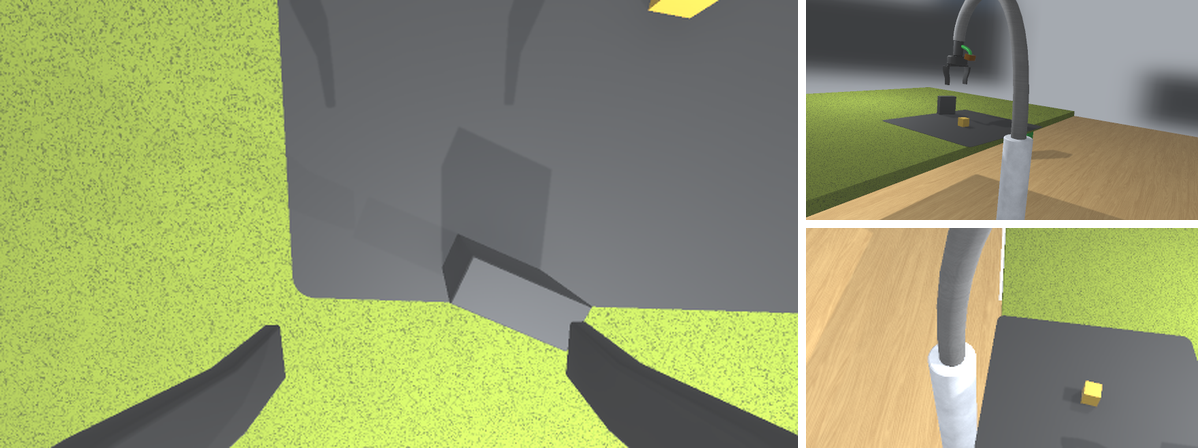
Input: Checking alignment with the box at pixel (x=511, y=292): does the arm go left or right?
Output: That's right.
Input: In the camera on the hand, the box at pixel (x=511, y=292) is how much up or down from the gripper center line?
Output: Move 0.6 centimeters up.
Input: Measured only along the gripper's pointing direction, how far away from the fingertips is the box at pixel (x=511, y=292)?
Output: About 4.8 centimeters, forward only.
